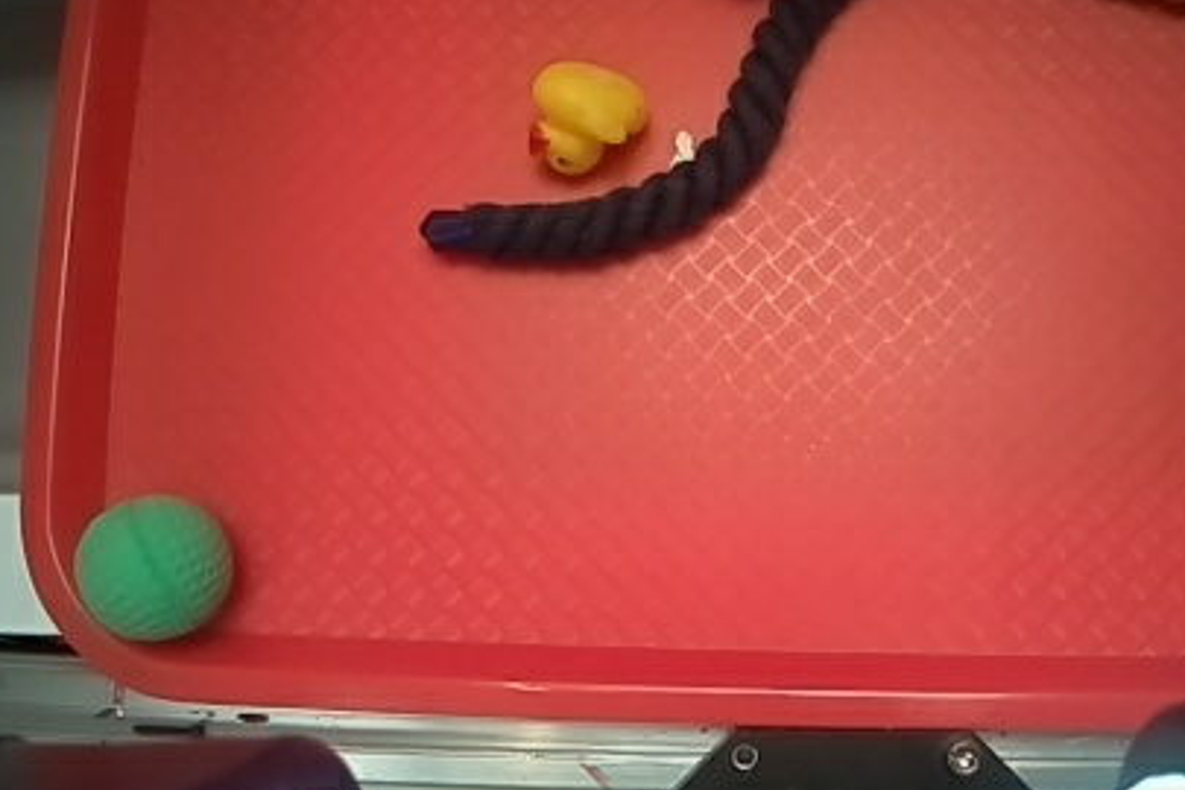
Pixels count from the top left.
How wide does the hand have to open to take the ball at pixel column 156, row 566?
45 mm
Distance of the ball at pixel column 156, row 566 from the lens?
271 mm
